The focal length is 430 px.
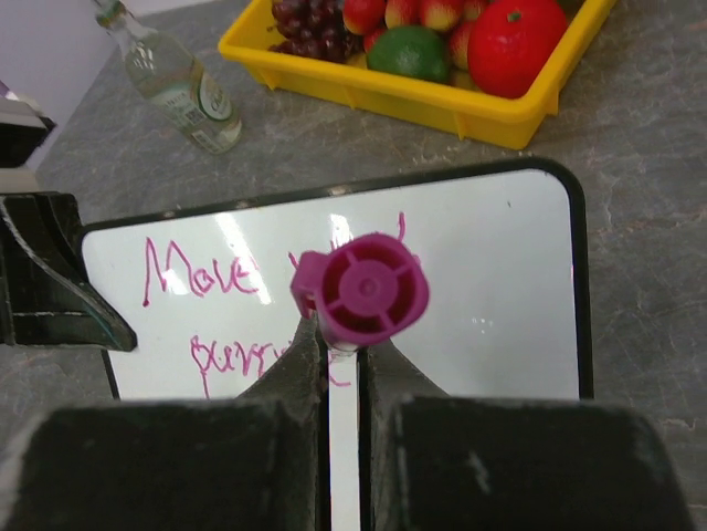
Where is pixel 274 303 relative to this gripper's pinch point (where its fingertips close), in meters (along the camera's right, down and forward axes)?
(-0.040, 0.002, 0.087)

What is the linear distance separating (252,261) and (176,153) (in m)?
0.37

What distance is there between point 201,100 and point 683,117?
419mm

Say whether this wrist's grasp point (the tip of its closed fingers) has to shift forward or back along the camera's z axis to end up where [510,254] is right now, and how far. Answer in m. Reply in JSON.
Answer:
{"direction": "forward", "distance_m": 0.038}

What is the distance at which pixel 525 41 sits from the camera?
317 millimetres

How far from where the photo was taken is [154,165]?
541 millimetres

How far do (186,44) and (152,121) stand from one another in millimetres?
150

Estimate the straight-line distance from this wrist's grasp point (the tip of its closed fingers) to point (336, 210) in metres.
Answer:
0.08

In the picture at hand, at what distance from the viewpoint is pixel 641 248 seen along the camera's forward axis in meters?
0.28

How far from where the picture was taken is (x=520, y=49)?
319 mm

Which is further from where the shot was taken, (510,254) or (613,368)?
(613,368)

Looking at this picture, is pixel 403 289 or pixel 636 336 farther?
pixel 636 336

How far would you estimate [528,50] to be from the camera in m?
0.32

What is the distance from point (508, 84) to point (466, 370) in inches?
9.48

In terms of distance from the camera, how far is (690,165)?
0.29m

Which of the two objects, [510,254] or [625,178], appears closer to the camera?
[510,254]

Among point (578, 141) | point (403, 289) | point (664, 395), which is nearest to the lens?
point (403, 289)

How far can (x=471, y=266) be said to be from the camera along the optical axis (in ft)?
0.64

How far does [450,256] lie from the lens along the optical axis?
19.7 centimetres

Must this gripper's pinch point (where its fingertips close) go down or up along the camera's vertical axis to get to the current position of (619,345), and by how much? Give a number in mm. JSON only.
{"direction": "down", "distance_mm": 31}

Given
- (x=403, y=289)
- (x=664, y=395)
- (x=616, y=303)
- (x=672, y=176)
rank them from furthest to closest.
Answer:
(x=672, y=176), (x=616, y=303), (x=664, y=395), (x=403, y=289)

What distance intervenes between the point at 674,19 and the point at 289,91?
36.7 centimetres

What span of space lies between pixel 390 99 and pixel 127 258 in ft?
0.83

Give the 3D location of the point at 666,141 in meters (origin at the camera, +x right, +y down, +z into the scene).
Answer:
(0.228, -0.090, 0.309)

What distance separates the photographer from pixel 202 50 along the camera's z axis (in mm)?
621

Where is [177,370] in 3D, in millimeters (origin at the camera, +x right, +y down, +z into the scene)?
(-111, 66, 273)

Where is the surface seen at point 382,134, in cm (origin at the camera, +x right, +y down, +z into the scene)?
(3.0, -12.7, 41.6)
